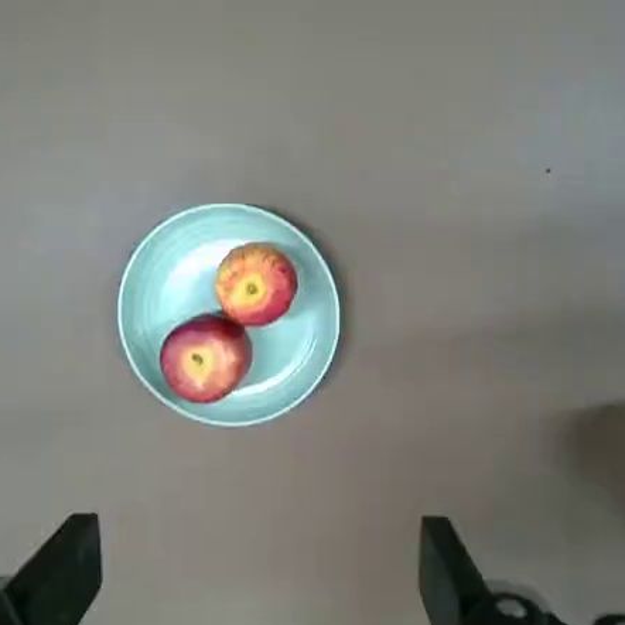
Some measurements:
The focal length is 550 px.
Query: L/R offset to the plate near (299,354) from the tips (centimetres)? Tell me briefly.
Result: Roughly 0.8 cm to the right for the plate near (299,354).
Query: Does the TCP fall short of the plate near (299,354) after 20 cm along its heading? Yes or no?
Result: yes
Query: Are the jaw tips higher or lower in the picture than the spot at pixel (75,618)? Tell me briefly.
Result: In the picture, the jaw tips appear higher than the spot at pixel (75,618).
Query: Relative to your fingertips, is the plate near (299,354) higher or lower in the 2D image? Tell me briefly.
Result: The plate near (299,354) is higher in the 2D image.
